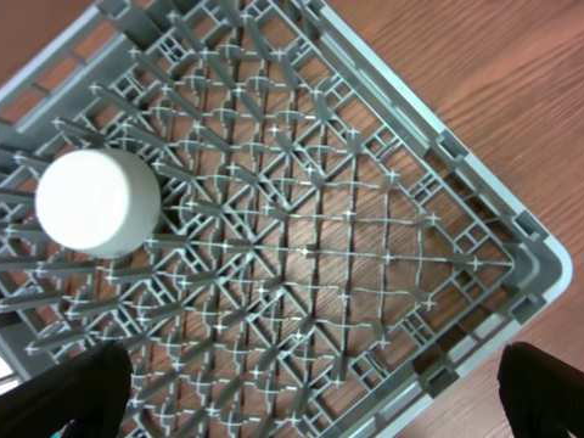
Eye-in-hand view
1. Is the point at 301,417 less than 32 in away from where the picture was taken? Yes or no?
Yes
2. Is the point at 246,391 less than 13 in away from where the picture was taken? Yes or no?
No
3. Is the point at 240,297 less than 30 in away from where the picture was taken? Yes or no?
Yes
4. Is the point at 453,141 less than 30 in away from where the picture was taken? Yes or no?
Yes
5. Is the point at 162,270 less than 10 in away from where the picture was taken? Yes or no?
No
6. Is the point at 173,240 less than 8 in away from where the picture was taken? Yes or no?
No
